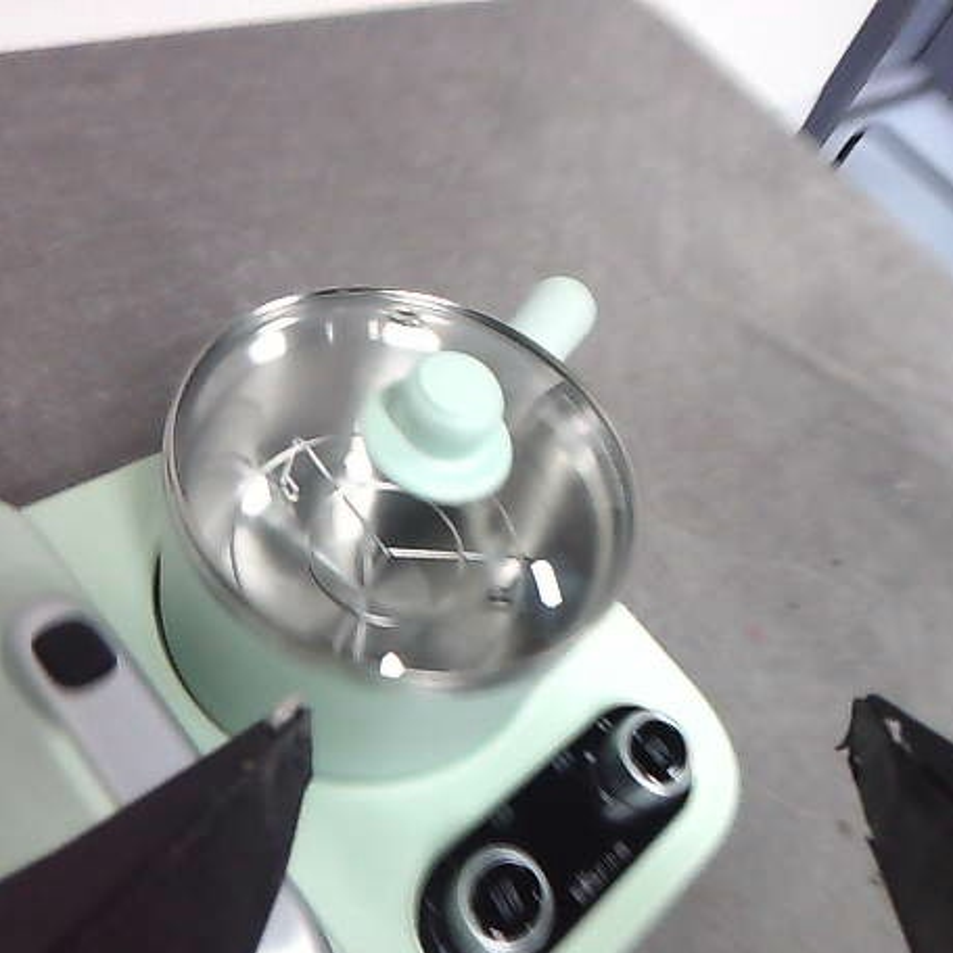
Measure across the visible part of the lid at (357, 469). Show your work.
Physical size ≈ 15.5 cm
Edges: (175, 409), (625, 559)
Apparent size = √((625 − 175)² + (559 − 409)²) = 474 px
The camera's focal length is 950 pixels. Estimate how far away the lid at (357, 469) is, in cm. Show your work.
Depth = focal length × physical size / apparent size = 950 × 15.5 / 474 = 31.1 cm
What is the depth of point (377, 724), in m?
0.302
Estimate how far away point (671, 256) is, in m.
0.692
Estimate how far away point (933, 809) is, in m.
0.096
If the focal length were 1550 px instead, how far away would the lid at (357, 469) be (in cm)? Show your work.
Depth = focal length × physical size / apparent size = 1550 × 15.5 / 474 = 50.7 cm
